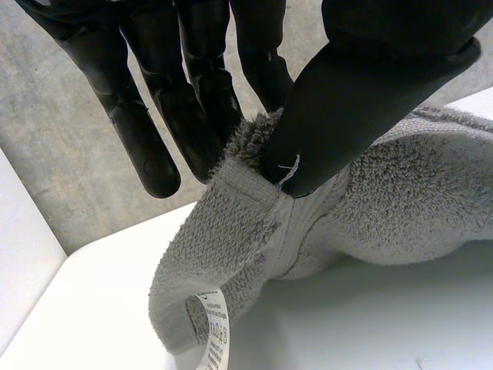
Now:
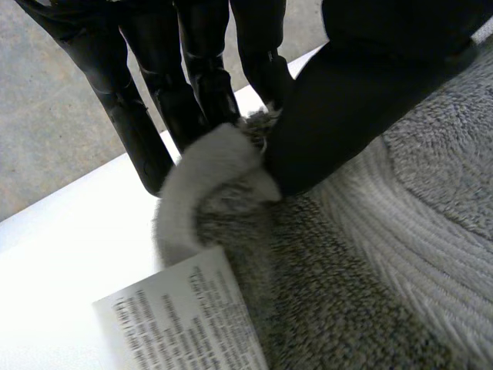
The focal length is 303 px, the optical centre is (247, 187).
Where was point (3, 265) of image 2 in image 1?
[103, 276]
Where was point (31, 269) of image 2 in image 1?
[125, 282]
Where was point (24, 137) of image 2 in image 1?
[121, 187]
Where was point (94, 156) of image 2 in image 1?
[163, 205]
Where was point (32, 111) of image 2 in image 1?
[130, 170]
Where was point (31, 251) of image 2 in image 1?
[122, 270]
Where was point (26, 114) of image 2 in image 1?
[126, 172]
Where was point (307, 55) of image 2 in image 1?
hidden
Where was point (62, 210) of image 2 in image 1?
[140, 243]
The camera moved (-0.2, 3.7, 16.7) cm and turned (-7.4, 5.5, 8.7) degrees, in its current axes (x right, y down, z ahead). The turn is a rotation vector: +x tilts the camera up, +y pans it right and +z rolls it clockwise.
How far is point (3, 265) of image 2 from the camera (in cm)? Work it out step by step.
Same point in image 1: (103, 276)
Lens distortion: small
With the camera's turn undone = (103, 276) rotated by (7.4, -5.5, -8.7) degrees = (84, 261)
Shift in x = 84 - 3 = 81 px
Pixels from centre = 84 - 247 = -163 px
Depth = (focal length · move right - pixels from centre · move ahead) / shift = (303 · (-0.2) - (-163) · 16.7) / 81 = (-60.6 - (-2722.1)) / 81 = 2661.5 / 81 = 32.9 cm
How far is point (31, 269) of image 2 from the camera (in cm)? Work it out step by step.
Same point in image 1: (125, 282)
Lens distortion: small
With the camera's turn undone = (125, 282) rotated by (7.4, -5.5, -8.7) degrees = (108, 263)
Shift in x = 108 - 31 = 77 px
Pixels from centre = 108 - 247 = -139 px
Depth = (focal length · move right - pixels from centre · move ahead) / shift = (303 · (-0.2) - (-139) · 16.7) / 77 = (-60.6 - (-2321.3)) / 77 = 2260.7 / 77 = 29.4 cm
